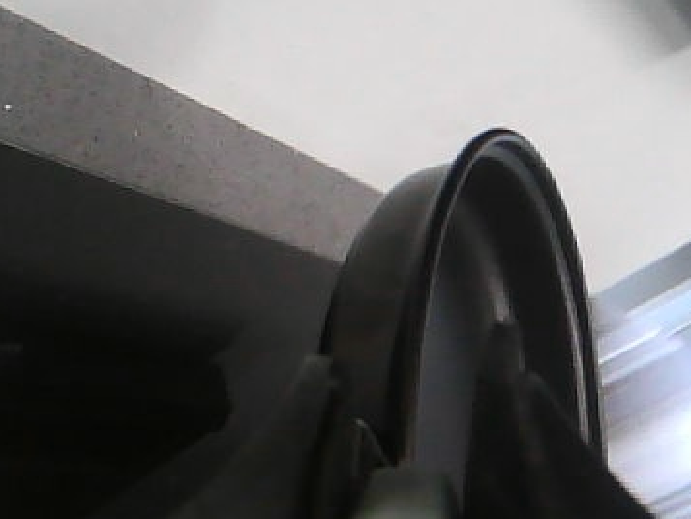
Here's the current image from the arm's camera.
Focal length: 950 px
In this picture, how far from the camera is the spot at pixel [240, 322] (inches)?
22.1 in.
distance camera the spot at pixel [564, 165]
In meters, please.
0.882 m.
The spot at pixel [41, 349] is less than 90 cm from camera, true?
Yes.
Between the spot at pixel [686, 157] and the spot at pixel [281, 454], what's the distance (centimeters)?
92.7 cm.
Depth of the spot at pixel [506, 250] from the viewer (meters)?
0.268 m.
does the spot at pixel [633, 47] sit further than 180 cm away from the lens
No.
